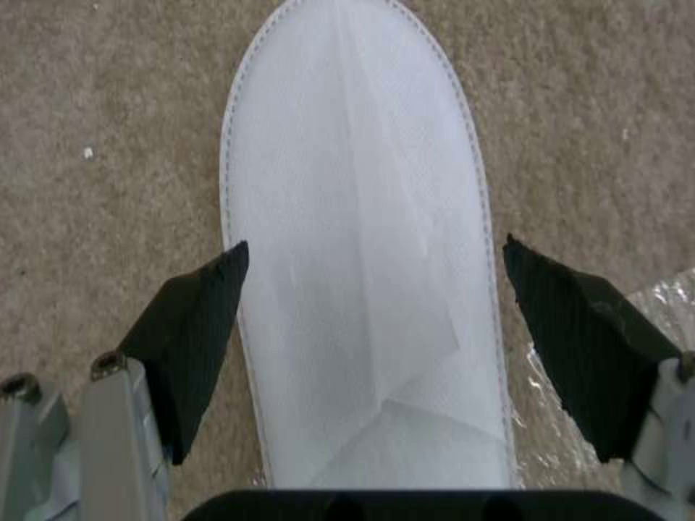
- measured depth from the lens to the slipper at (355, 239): 159 mm
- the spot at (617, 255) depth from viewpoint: 169 mm
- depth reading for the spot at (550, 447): 157 mm
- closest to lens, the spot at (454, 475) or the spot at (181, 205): The spot at (454, 475)
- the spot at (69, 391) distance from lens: 164 mm
